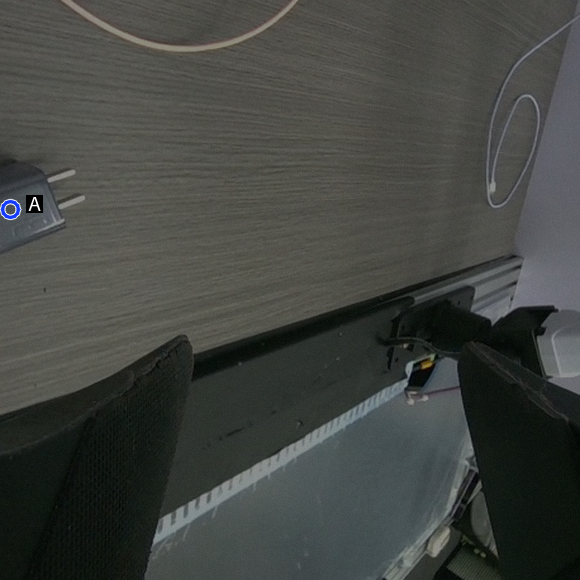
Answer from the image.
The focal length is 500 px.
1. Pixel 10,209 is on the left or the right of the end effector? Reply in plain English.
To grasp pixel 10,209, the jaws have to slide left.
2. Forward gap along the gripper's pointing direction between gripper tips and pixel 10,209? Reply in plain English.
Looking down the gripper's axis, the fingertips are behind pixel 10,209 by 2.7 inches.
